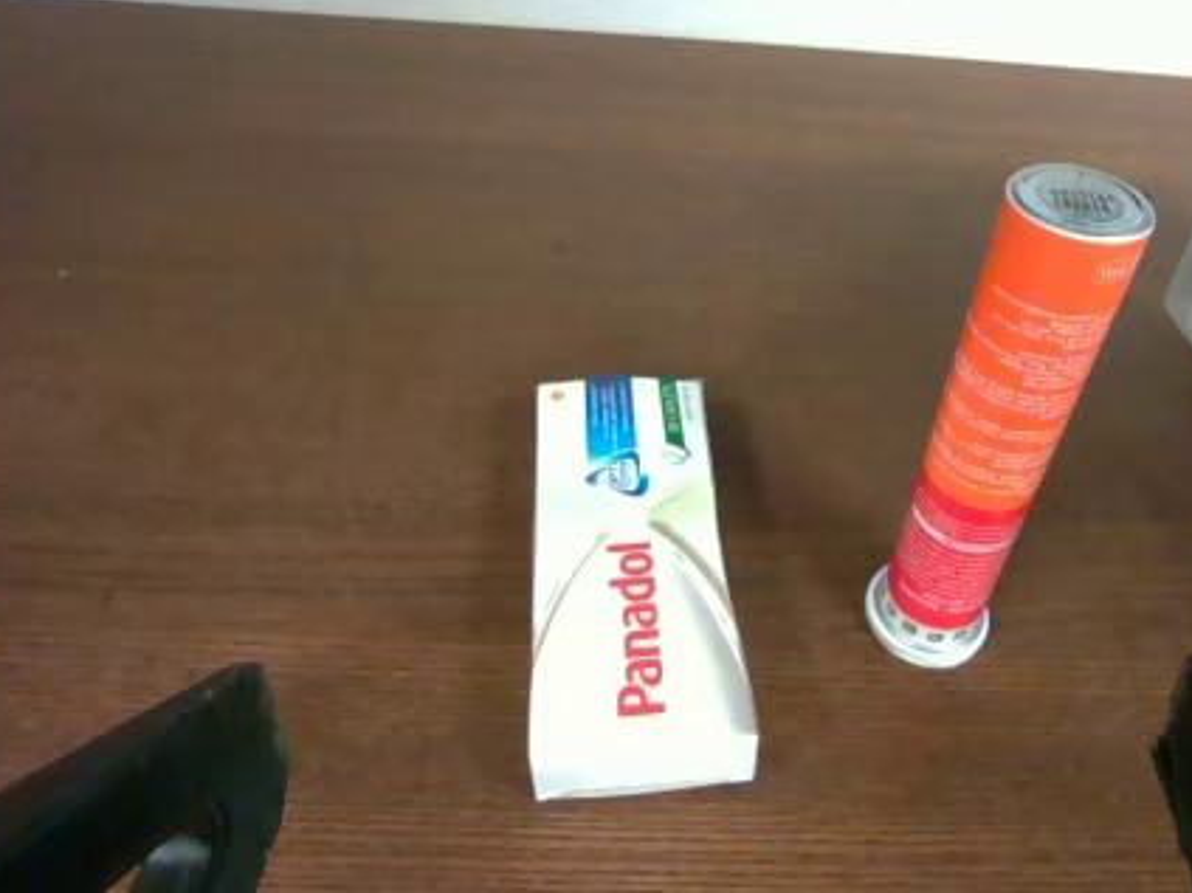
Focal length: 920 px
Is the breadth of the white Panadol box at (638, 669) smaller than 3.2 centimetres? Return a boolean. False
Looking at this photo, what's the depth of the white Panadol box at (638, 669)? ~21.1 centimetres
